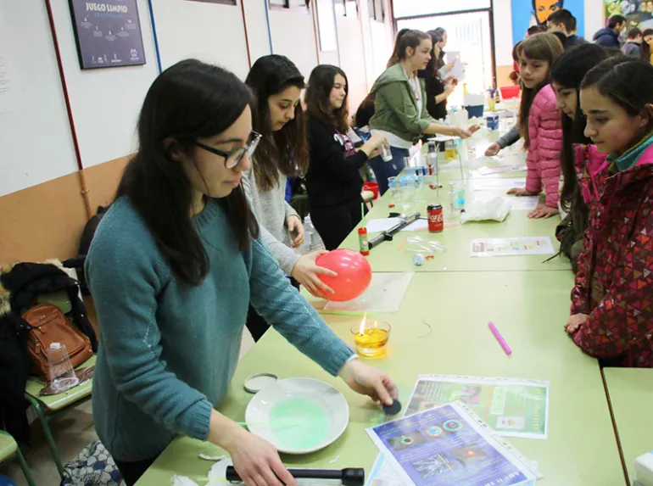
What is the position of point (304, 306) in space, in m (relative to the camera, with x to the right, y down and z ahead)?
(-0.05, 0.15, 1.33)

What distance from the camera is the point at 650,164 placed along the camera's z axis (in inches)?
52.7

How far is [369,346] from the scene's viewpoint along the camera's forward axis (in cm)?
150

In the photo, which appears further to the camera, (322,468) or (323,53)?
(323,53)

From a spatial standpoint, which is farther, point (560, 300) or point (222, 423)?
point (560, 300)

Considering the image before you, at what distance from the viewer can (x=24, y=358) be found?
2271 mm

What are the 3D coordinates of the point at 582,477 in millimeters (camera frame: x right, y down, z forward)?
(454, 415, 1003)

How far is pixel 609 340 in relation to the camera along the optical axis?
135 centimetres

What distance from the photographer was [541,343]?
4.84 feet

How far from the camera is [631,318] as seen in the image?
1.35 metres

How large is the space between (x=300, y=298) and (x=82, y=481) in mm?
915

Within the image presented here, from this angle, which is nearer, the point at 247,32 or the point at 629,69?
the point at 629,69

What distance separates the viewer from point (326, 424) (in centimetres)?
119

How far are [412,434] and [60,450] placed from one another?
1.99 metres

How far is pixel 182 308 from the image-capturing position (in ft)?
3.58

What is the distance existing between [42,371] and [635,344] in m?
2.14

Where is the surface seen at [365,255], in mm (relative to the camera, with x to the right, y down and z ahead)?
(162, 52, 2328)

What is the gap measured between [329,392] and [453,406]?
0.27m

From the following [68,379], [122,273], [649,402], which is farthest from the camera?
[68,379]

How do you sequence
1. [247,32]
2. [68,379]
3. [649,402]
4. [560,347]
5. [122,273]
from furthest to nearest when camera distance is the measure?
[247,32] → [68,379] → [560,347] → [649,402] → [122,273]

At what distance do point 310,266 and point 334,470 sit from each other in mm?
810

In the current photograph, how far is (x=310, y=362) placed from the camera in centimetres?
148

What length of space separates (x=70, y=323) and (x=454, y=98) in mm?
8369
